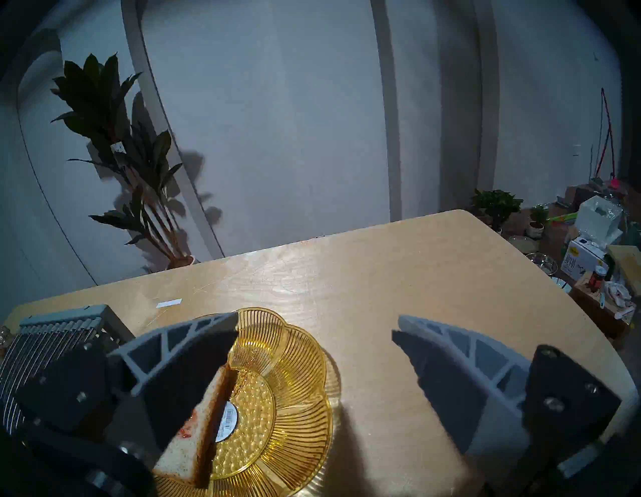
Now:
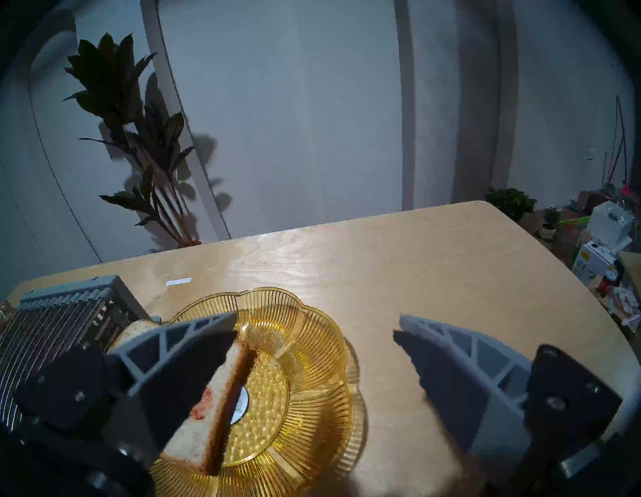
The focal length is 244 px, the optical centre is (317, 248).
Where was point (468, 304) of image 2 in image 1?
[445, 315]
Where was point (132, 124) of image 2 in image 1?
[120, 144]
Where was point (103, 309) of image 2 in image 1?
[96, 336]
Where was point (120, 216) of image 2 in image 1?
[111, 235]
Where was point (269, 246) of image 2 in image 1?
[256, 264]
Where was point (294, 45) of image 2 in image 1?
[277, 60]
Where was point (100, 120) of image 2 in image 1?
[88, 141]
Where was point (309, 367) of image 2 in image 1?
[293, 383]
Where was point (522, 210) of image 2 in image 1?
[508, 210]
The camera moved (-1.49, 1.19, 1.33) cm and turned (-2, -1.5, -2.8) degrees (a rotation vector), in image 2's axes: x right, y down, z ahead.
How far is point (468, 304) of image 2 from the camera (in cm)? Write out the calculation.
Same point in image 1: (445, 315)
Lens distortion: too large to triangulate
Depth ≈ 24.3 cm
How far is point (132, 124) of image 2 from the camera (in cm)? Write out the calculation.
Same point in image 1: (120, 144)
Lens distortion: too large to triangulate
Depth ≈ 112.6 cm
